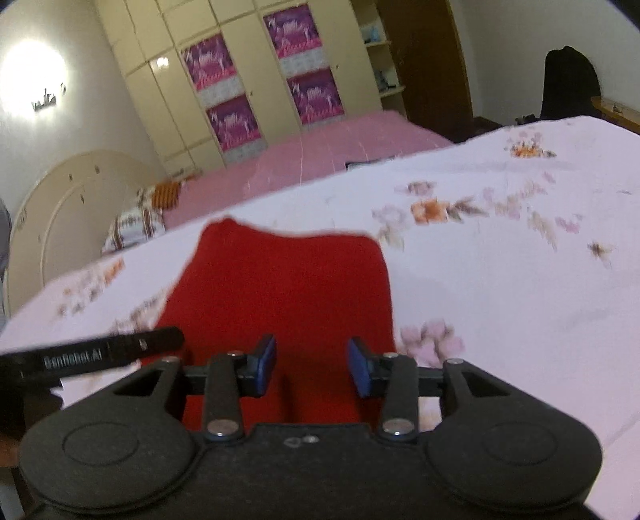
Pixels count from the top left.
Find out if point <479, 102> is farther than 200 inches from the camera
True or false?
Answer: False.
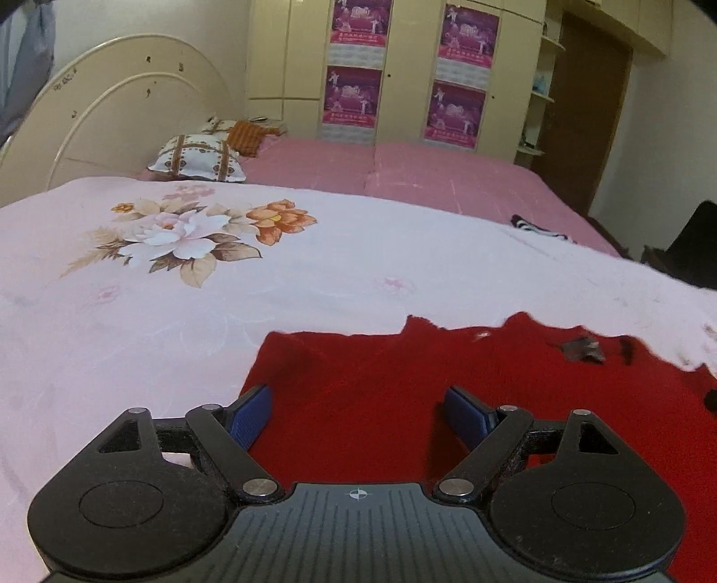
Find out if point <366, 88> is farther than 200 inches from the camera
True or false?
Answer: False.
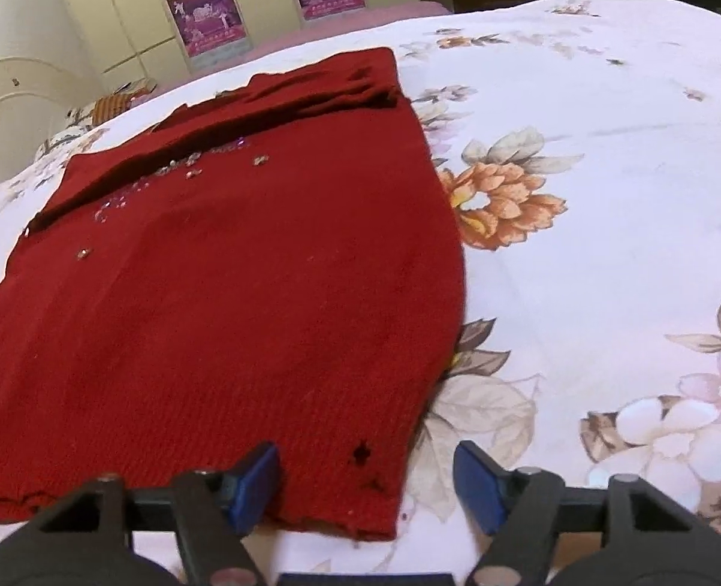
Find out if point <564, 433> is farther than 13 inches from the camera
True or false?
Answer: False.
